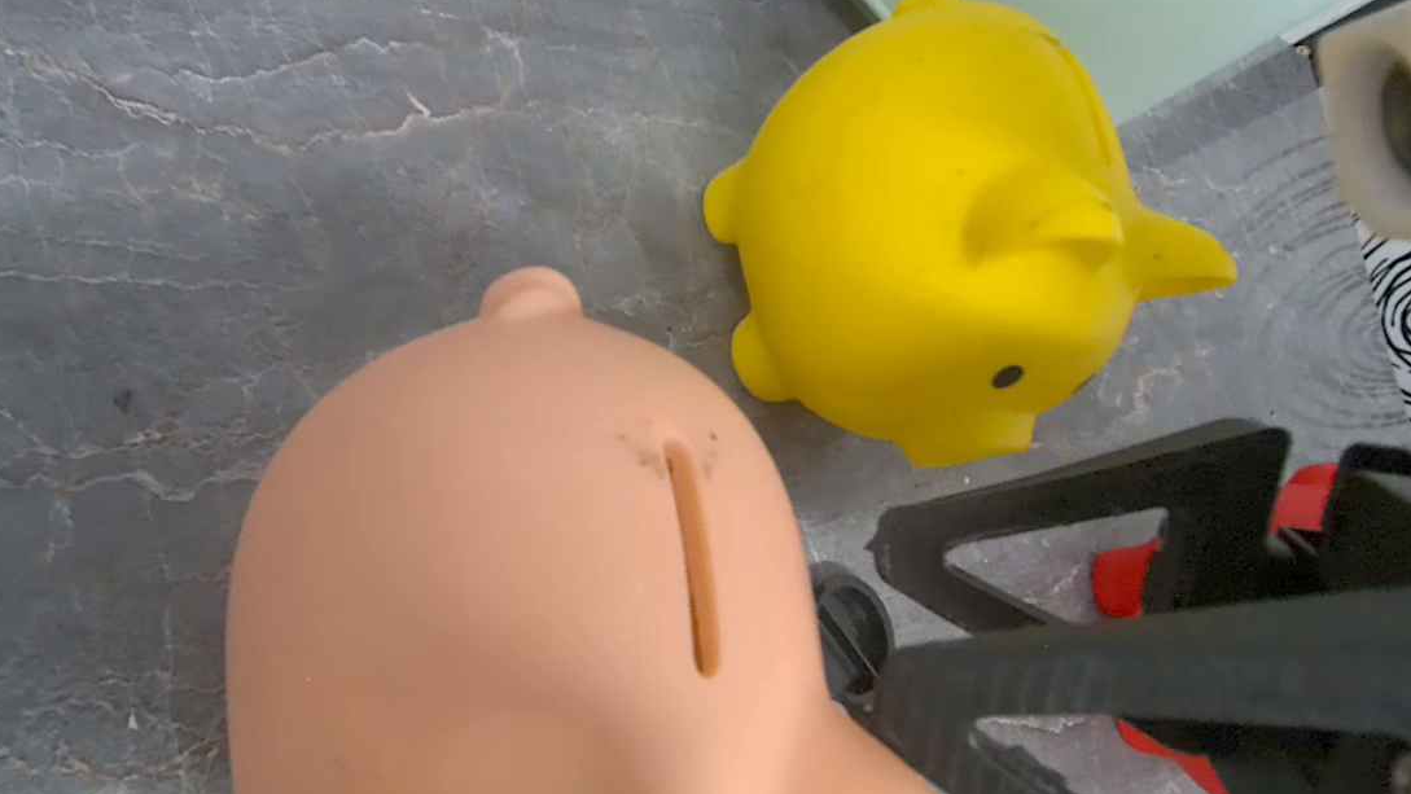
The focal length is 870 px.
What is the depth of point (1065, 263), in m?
0.201
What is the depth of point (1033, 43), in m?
0.219
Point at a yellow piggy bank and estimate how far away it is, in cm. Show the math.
Location: (934, 219)
Opposite edges: (797, 82), (1057, 403)
Apparent span = √((1057 - 797)² + (403 - 82)²) = 413 px
Actual span ≈ 10.8 cm
Depth = focal length · actual span / apparent span = 870 · 10.8 / 413 = 22.8 cm
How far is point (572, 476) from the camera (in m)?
0.119
